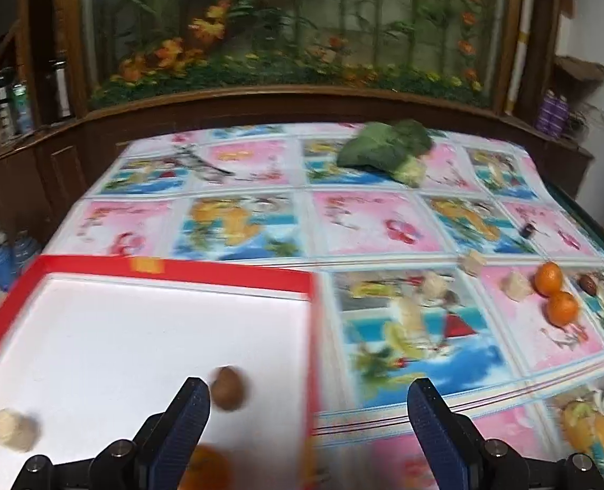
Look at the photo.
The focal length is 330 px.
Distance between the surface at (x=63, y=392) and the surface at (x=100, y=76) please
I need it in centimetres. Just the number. 133.7
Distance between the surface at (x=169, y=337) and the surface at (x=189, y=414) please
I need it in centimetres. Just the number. 12.5
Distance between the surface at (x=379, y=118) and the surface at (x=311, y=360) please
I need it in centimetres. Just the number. 116.8
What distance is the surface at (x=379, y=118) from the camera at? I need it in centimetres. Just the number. 116.3
